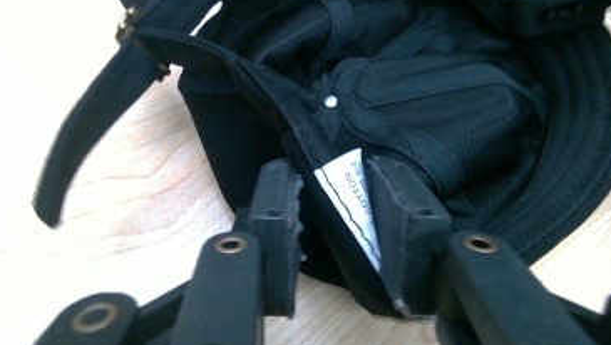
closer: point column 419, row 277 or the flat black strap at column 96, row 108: point column 419, row 277
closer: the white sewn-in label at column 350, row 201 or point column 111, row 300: point column 111, row 300
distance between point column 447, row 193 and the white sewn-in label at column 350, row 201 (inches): 3
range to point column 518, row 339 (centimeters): 5
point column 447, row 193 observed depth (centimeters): 14
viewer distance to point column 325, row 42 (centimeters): 17
